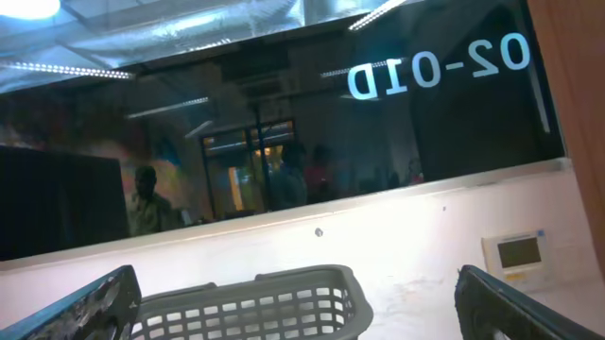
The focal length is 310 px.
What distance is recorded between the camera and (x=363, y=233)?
2.209ft

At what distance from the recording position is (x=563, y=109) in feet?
2.109

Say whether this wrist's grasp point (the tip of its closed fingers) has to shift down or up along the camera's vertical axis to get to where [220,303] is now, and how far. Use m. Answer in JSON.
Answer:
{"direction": "down", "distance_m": 0.221}

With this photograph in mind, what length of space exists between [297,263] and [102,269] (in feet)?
1.515

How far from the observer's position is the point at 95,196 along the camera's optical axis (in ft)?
2.569

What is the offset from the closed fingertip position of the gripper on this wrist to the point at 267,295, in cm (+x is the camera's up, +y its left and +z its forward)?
(-20.3, 6.0, 48.3)

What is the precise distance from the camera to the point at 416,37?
2.408 feet

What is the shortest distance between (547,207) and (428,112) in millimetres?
320

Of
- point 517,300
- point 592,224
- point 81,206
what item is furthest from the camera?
point 81,206

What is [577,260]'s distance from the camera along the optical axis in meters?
0.634

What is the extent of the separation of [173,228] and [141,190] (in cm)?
13.0

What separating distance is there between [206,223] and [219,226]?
0.057m

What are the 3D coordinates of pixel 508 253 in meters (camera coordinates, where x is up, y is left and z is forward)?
(-0.179, -0.440, 0.642)

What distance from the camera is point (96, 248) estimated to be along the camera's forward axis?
2.391 ft

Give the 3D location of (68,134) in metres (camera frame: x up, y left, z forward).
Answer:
(0.091, 0.608, 0.799)

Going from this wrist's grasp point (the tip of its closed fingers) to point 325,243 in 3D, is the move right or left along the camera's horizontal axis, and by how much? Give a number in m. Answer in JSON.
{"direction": "right", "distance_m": 0.058}

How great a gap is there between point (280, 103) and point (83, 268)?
0.613m

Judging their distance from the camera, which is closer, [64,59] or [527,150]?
[527,150]

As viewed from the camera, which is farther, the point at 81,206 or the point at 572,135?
the point at 81,206

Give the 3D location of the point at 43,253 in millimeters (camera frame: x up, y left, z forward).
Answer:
(-213, 646, 763)

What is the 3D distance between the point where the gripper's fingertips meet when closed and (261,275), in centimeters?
53.0

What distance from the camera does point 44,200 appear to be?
79.2cm

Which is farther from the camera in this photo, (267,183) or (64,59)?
(64,59)

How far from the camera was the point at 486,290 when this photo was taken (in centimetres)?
7.9

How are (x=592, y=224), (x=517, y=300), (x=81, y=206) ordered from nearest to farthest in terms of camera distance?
1. (x=517, y=300)
2. (x=592, y=224)
3. (x=81, y=206)

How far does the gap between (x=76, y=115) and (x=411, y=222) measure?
0.880 m

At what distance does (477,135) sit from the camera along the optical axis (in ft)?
2.322
